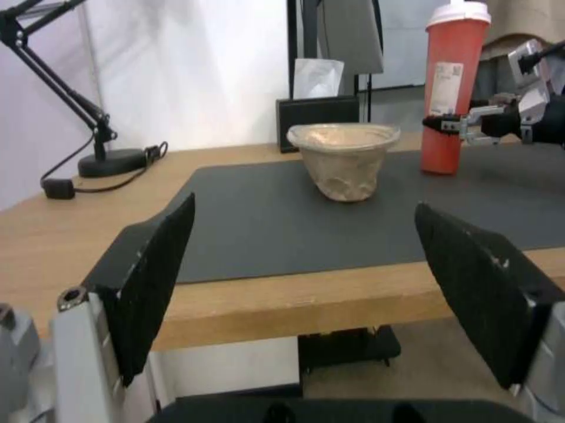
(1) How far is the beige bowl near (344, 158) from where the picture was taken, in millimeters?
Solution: approximately 337 millimeters
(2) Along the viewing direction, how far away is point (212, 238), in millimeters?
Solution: approximately 336 millimeters
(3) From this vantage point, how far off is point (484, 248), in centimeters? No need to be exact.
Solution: approximately 9 centimeters
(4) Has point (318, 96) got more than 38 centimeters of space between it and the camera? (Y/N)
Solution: Y
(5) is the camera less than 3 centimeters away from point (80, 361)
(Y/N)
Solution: N
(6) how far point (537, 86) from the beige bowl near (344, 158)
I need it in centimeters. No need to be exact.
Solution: approximately 28 centimeters
